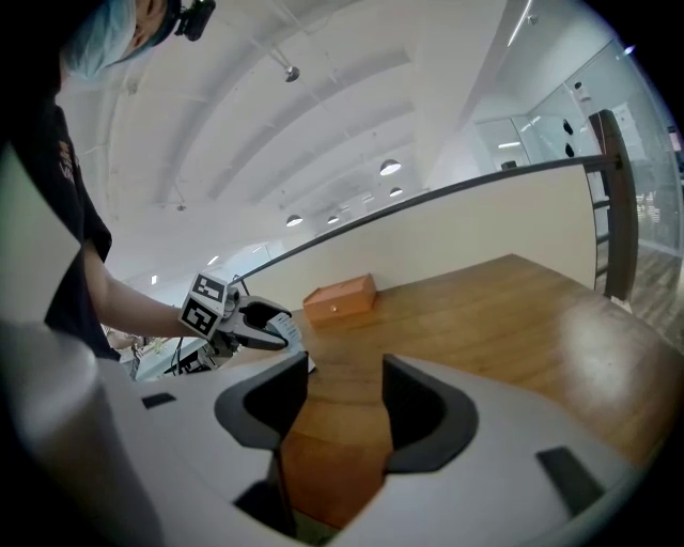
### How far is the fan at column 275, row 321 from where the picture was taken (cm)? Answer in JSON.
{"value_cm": 29.2}

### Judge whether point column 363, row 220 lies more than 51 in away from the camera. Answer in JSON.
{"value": false}

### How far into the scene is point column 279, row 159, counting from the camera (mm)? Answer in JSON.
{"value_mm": 3274}

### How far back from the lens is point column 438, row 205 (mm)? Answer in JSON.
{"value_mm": 458}

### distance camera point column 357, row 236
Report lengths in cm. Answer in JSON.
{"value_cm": 58.0}

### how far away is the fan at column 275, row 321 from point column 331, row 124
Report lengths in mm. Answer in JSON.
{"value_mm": 4095}

